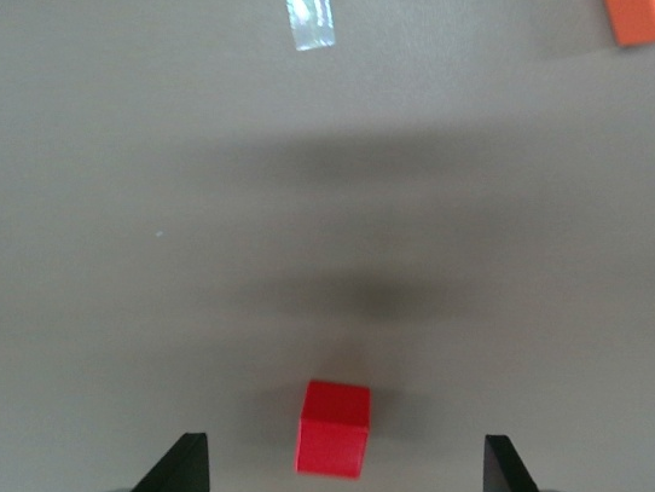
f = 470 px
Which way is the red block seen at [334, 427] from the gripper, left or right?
left
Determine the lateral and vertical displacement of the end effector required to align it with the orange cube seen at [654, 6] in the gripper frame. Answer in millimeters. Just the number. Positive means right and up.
(148, 186)
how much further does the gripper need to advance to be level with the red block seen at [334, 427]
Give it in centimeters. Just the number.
15.6
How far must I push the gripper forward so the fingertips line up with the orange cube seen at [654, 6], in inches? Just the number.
3.3
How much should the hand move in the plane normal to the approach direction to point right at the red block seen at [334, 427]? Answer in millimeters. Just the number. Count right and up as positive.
(-20, -62)
